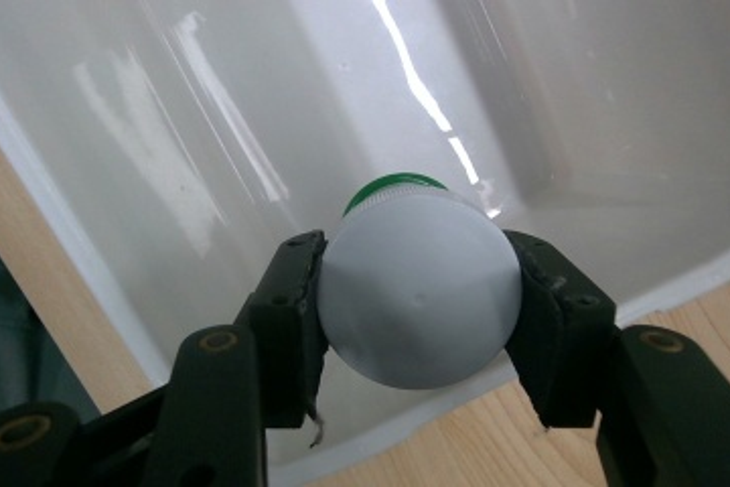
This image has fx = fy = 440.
Grasp planning: width of the small bottle (cm)? Tell me briefly.
Around 3.9 centimeters across.

camera to the white plastic box distance pls
In cm, please. Answer in a sentence.
The white plastic box sits about 22.0 centimeters away.

How far away from the viewer does the small bottle sit (cm)? Answer in a sentence.
That's 8.4 centimeters.

